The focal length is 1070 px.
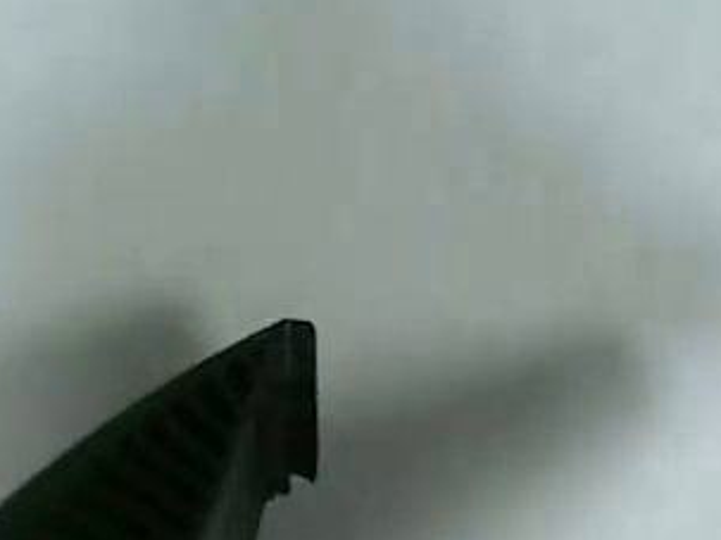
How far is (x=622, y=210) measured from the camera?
143mm

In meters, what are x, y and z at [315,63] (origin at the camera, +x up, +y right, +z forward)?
(0.028, -0.006, 0.146)

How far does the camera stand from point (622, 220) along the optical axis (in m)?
0.142

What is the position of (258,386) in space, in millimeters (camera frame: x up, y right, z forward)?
(-13, -11, 120)

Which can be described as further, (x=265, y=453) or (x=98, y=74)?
(x=98, y=74)

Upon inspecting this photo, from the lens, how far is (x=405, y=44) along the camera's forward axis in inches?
5.73

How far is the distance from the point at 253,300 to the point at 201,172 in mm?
19

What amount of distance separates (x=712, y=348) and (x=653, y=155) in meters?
0.027

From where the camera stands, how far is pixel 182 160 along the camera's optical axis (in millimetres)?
146

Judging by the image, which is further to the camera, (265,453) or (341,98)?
(341,98)

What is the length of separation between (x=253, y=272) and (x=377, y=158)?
0.023 m

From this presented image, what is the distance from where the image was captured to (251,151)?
5.73 inches

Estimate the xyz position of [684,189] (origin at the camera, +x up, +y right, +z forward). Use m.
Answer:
(0.011, 0.043, 0.142)

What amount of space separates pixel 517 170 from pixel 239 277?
40 millimetres

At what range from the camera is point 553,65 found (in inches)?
5.68

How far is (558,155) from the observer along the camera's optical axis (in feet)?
0.470

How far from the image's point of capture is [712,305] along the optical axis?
0.141 meters

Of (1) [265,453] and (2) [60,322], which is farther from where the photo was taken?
(2) [60,322]

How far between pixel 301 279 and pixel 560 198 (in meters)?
0.036

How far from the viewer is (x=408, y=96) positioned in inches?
5.71
